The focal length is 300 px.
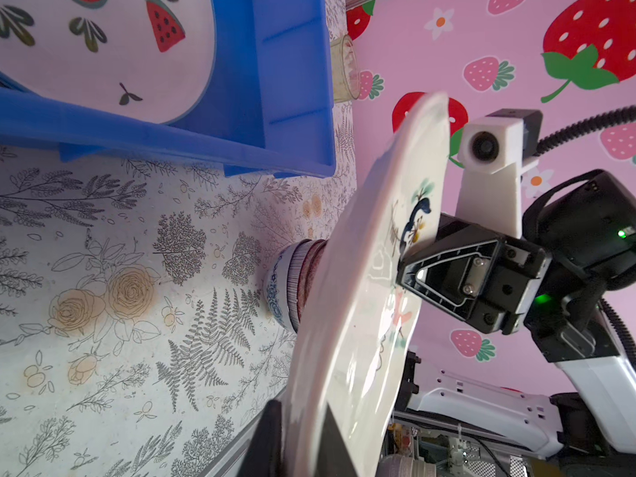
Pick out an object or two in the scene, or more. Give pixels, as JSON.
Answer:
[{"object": "plate", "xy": [366, 309]}]

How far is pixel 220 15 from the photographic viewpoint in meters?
0.33

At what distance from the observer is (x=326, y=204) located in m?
0.59

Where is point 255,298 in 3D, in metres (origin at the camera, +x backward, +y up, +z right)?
(-0.376, -0.071, -0.081)

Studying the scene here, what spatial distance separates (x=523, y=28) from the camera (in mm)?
653

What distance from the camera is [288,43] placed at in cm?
37.2

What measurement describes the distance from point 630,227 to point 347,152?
0.53m

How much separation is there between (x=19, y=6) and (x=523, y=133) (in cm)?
30.6

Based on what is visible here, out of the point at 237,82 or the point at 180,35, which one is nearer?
the point at 180,35

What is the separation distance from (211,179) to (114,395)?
7.85 inches

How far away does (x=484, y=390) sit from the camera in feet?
1.54

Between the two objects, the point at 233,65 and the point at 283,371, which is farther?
the point at 283,371

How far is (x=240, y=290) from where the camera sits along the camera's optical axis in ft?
1.15

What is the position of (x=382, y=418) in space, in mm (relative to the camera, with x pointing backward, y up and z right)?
(-191, -105, 40)

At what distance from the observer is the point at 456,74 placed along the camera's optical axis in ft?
2.34

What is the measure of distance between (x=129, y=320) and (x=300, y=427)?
0.702 feet

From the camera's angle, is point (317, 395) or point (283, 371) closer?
point (317, 395)

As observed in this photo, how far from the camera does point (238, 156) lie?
0.678 ft
